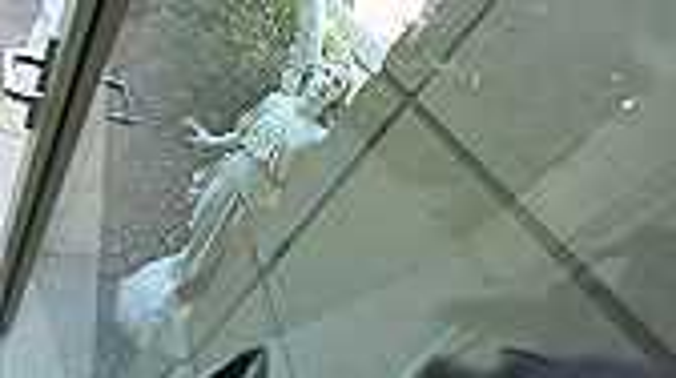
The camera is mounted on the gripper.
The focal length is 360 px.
Operator: Could you check which is nearer to the camera, the point at (46,178) or the point at (617,174)?
[1] the point at (617,174)
[2] the point at (46,178)
Robot: [1]
Operator: Could you check which is nearer to the camera, the point at (605,199) or the point at (460,331)?
[1] the point at (605,199)
[2] the point at (460,331)
Robot: [1]
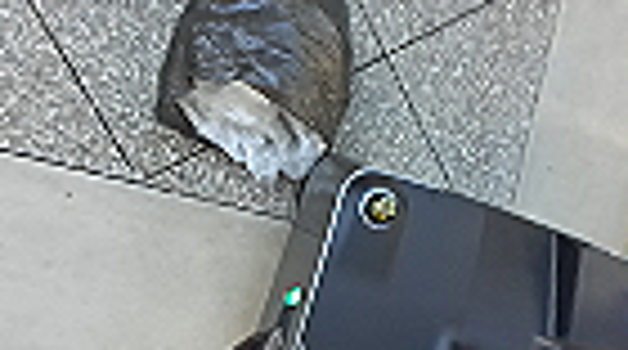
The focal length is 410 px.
Operator: Could you check which is nearer to the camera, the point at (379,33) or the point at (65,289)?
[1] the point at (65,289)
[2] the point at (379,33)
Robot: [1]
Operator: Could you check which is nearer to the camera, the point at (450,109) or the point at (392,177)?
[1] the point at (392,177)
[2] the point at (450,109)
Robot: [1]
